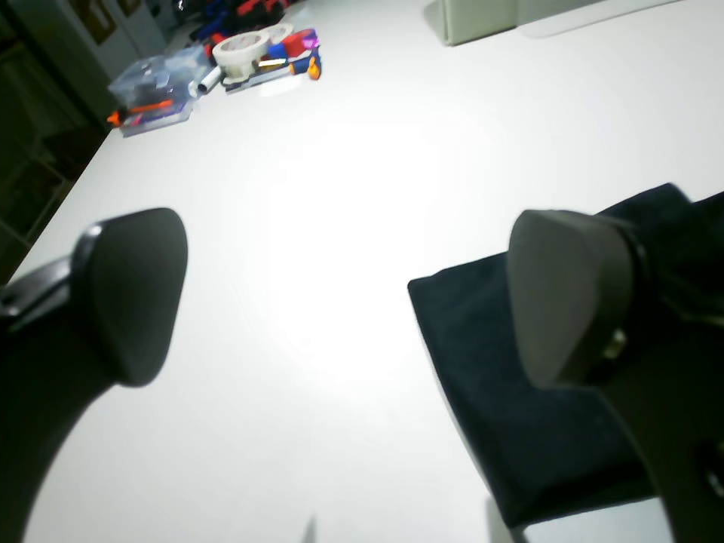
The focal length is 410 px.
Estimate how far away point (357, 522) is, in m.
0.244
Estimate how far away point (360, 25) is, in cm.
79.3
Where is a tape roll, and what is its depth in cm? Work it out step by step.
Location: (235, 53)
Opposite edges: (221, 66), (269, 42)
Size in the image = √((269 − 221)² + (66 − 42)²) = 54 px
Actual size ≈ 10.2 cm
Depth = focal length × actual size / size in the image = 410 × 10.2 / 54 = 77.4 cm
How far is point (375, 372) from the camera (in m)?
0.302
